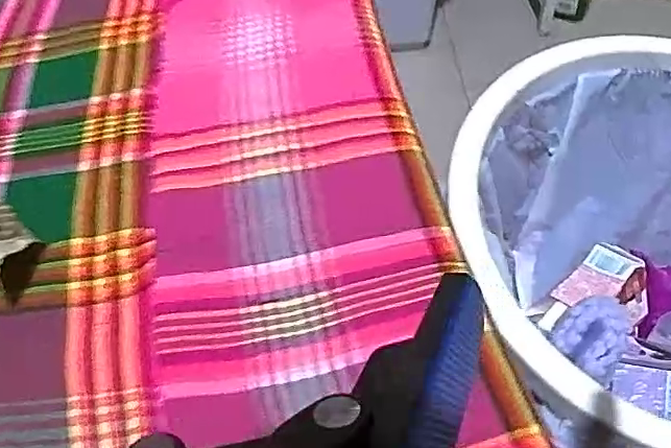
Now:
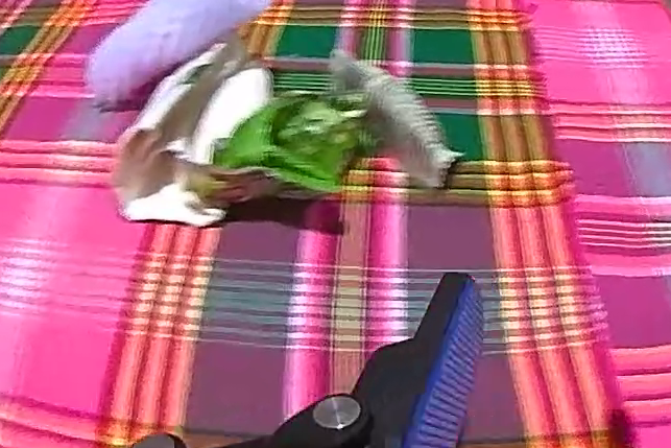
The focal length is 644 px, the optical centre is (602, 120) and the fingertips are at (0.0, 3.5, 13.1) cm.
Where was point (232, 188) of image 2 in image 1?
out of view
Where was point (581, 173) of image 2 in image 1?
[169, 242]
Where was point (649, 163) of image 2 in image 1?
[266, 209]
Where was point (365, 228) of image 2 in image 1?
out of view
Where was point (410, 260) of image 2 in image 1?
out of view
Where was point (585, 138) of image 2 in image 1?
[188, 185]
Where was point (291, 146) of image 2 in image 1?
out of view
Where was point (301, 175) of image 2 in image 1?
out of view
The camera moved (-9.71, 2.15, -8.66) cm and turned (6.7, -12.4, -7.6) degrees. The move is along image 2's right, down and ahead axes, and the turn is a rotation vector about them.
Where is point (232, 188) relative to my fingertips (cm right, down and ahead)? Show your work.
In image 1: out of view, so can't triangulate
Depth by eye ≈ 21.0 cm
Right of the camera ≈ -13.8 cm
Down from the camera ≈ 2.5 cm
Offset = (right, down, depth) − fingertips = (-13.8, 2.5, 21.0) − (0.0, 3.5, 13.1) = (-13.8, -1.0, 7.9) cm
Between the fingers? no
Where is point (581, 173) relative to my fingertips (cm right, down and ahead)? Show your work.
In image 1: (169, 242)
Lens distortion: too large to triangulate
Depth by eye ≈ 28.2 cm
Right of the camera = (x − centre x) × depth ÷ focal length = (581 − 602) × 28.2 ÷ 644 = -0.9 cm
Down from the camera = (y − centre y) × depth ÷ focal length = (173 − 120) × 28.2 ÷ 644 = 2.3 cm
Offset = (right, down, depth) − fingertips = (-0.9, 2.3, 28.2) − (0.0, 3.5, 13.1) = (-0.9, -1.2, 15.1) cm
Between the fingers? no
